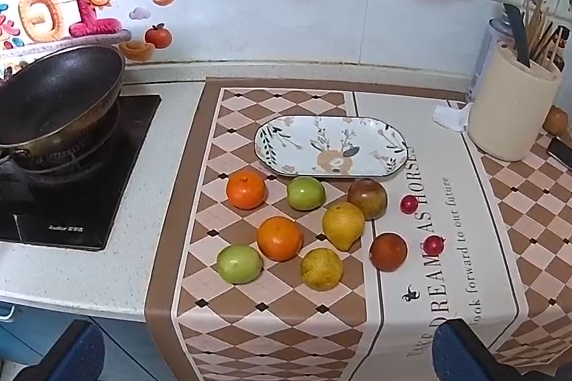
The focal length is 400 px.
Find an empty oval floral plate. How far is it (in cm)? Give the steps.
Pixel: (331, 146)
Opposite edges: (254, 144), (410, 150)
Size in the image = √((410 - 254)² + (150 - 144)²) = 156 px
Actual size ≈ 28.4 cm
Depth = focal length · actual size / size in the image = 400 · 28.4 / 156 = 72.8 cm
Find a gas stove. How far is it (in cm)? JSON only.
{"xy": [17, 180], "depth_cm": 68.3}
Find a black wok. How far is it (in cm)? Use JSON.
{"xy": [53, 105], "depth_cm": 73.2}
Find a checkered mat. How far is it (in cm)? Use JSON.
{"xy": [264, 335], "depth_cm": 54.0}
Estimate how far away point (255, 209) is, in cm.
63.8
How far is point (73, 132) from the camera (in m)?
0.581
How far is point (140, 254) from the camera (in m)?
0.585
